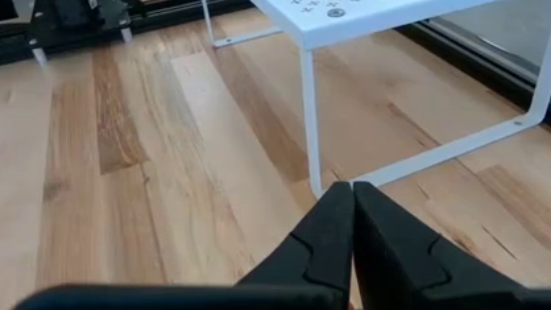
The distance from the camera to the spot at pixel column 393, row 4 comes out to 23.5cm.
The distance separating the spot at pixel column 531, row 249 and the spot at pixel column 541, row 38 is roughly 245.1cm.
The z-distance from the camera to the spot at pixel column 531, row 249 is 25.9cm.
Seen from the camera, of the spot at pixel column 224, row 201 and the spot at pixel column 3, row 115 the further one is the spot at pixel column 3, row 115.
The spot at pixel column 541, row 38 has a depth from the camera of 220.3cm.
